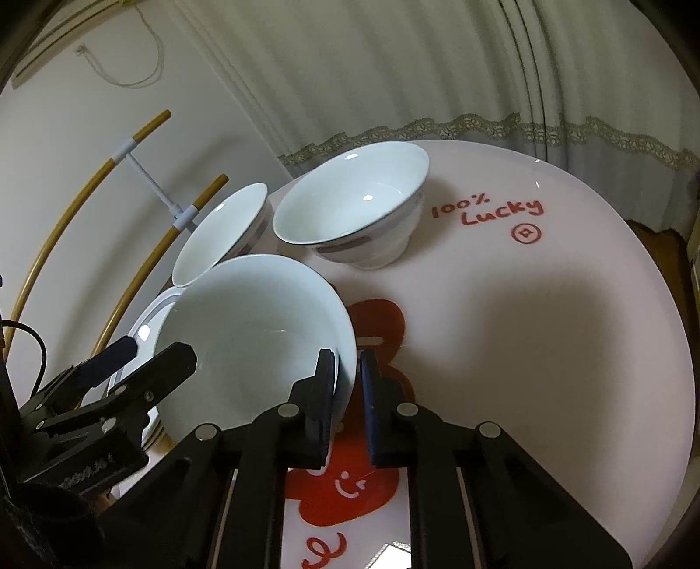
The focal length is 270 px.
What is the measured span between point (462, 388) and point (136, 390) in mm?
160

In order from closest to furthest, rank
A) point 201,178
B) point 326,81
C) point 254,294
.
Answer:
1. point 254,294
2. point 326,81
3. point 201,178

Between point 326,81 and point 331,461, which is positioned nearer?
point 331,461

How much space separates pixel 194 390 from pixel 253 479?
110 mm

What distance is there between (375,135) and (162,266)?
1.184 m

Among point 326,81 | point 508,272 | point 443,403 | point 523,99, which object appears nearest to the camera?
point 443,403

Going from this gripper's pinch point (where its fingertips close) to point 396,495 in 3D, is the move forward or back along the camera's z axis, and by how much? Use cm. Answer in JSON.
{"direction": "back", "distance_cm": 3.3}

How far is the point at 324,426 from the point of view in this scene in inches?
3.02

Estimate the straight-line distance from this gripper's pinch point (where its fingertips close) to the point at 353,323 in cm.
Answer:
4.3

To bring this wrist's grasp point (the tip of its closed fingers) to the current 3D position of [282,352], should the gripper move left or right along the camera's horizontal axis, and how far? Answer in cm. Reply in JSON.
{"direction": "left", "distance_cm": 4.0}

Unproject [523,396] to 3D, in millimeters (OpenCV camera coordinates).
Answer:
(83, 50, 97)

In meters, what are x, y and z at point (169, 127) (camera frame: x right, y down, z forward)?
(-0.891, -0.827, 0.975)

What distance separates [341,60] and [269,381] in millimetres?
1079

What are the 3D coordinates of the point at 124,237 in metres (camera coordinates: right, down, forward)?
(-1.026, -0.241, 0.930)

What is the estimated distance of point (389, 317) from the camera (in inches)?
6.27

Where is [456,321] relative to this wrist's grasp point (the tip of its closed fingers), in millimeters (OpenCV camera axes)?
(60, -19, 8)

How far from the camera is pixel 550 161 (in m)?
0.621

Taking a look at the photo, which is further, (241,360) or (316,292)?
(241,360)

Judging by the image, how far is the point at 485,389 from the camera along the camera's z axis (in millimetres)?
109

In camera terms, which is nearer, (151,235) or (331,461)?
(331,461)

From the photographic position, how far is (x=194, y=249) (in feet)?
0.801

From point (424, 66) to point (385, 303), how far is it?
912mm

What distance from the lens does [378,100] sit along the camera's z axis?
0.845m

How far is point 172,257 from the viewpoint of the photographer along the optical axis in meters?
1.167

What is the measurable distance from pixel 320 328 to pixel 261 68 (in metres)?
1.293

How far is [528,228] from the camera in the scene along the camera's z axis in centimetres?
14.5

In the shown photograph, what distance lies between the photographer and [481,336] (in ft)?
0.411
